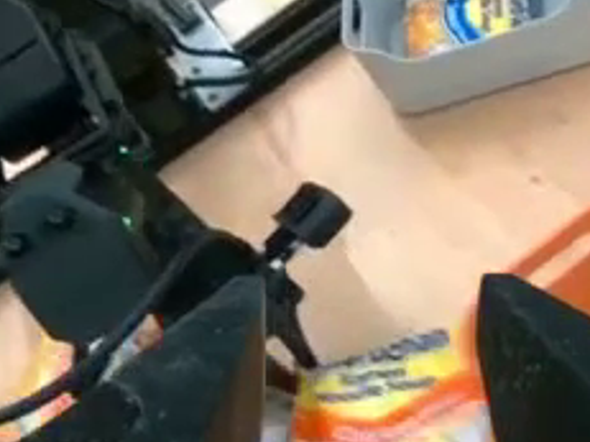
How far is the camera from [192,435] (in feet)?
0.213

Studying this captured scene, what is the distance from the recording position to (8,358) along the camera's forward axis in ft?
2.255

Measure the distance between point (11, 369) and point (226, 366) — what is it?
0.649 metres

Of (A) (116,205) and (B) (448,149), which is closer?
(A) (116,205)

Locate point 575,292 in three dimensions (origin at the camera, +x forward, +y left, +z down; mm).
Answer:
(444, -149, 38)

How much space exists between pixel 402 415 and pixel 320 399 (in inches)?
2.07

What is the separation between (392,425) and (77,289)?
0.186m

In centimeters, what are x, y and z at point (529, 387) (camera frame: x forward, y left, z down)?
(8.8, -2.5, 1.7)

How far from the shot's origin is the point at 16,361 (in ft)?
2.231

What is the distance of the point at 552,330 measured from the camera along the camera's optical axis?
0.281 feet

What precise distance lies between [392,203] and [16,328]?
13.43 inches

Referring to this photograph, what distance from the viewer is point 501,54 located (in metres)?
0.579

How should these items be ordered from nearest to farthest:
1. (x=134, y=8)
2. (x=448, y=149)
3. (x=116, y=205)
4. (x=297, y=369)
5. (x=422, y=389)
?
(x=116, y=205)
(x=422, y=389)
(x=297, y=369)
(x=448, y=149)
(x=134, y=8)

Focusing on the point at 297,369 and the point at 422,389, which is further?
the point at 297,369

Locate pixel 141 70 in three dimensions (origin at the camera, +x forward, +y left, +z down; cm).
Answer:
(68.4, 12.9, -12.6)

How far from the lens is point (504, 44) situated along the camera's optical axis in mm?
570

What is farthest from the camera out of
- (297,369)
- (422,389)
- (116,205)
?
(297,369)

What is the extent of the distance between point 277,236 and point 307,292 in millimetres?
114

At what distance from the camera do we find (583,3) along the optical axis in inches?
21.20

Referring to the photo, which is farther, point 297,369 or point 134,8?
point 134,8

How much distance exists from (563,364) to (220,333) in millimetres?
34

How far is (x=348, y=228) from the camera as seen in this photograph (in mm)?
600

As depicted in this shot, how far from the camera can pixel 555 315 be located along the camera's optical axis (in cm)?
9.1
